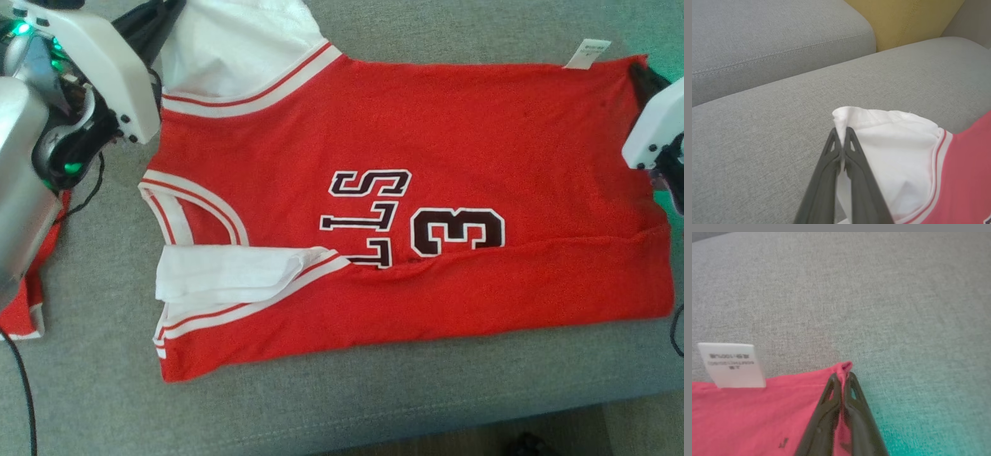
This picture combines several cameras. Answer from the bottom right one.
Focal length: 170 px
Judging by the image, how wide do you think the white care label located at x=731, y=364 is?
3.0 centimeters
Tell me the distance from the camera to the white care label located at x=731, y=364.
9.1 centimeters
